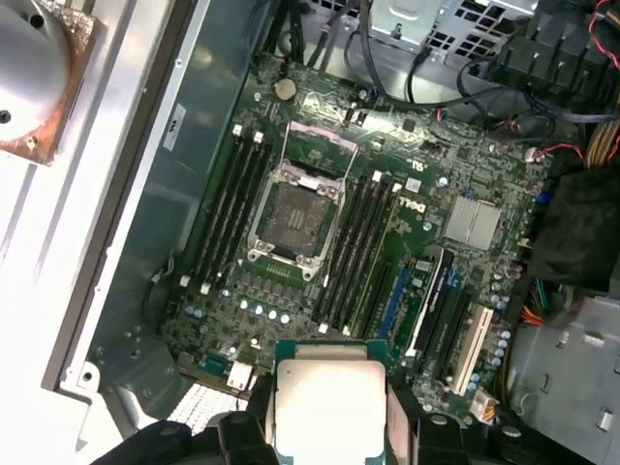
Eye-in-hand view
> what is distance of the surface at column 196, row 32 to the camera
Roughly is fine. Tell me briefly.
Estimated at 218 millimetres.
> How far does the surface at column 405, row 107 lie from the point of view of this shot? Roughly is fine. Tell me briefly.
It's about 362 millimetres away.
> Taking 200 millimetres as the threshold, is the motherboard at column 387, row 194 beyond it from the camera? Reply YES or NO.
YES.
